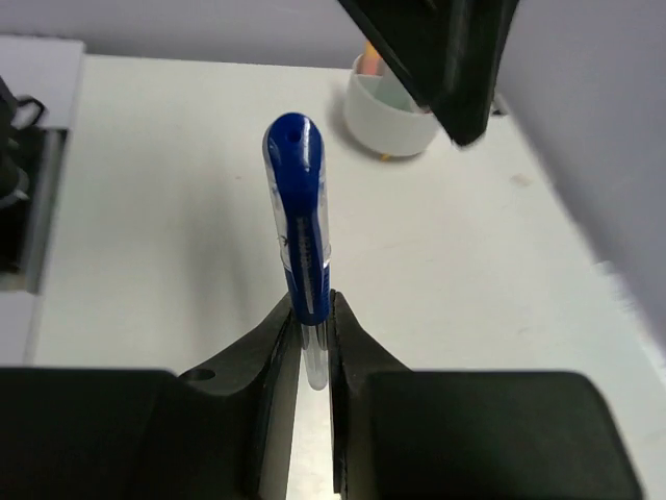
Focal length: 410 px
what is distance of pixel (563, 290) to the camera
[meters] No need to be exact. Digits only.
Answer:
0.55
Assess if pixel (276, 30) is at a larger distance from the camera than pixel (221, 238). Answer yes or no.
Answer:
Yes
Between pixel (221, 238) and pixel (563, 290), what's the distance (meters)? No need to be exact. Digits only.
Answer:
0.45
